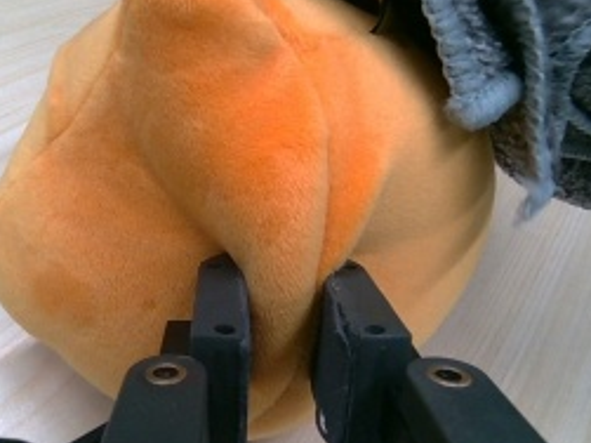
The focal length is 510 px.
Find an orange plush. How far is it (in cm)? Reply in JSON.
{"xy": [241, 133], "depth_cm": 10.1}
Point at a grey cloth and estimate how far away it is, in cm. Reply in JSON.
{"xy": [575, 57], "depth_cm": 10.4}
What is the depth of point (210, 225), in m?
0.092
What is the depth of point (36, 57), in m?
0.275
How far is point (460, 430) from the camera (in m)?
0.060
